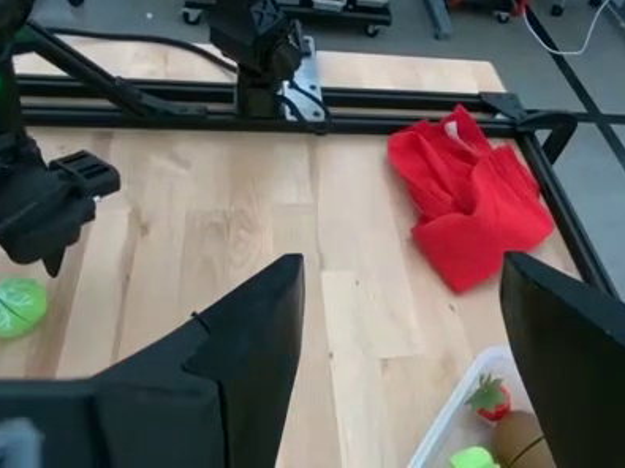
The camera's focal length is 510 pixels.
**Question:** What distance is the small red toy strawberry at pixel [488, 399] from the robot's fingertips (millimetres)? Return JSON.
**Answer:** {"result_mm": 394}

